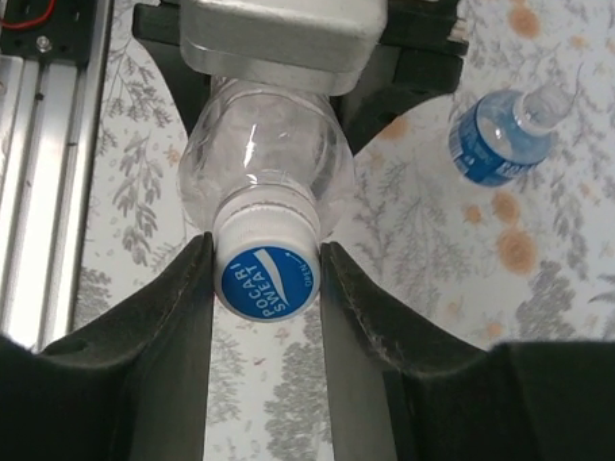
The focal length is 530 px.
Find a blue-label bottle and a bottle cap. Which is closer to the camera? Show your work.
Blue-label bottle: pixel (499, 135), depth: about 37.8 cm
Bottle cap: pixel (266, 267), depth: about 14.0 cm
Comparison: 14.0 < 37.8
Closer to the camera: bottle cap
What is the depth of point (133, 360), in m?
0.065
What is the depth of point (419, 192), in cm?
48.5
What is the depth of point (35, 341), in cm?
37.7
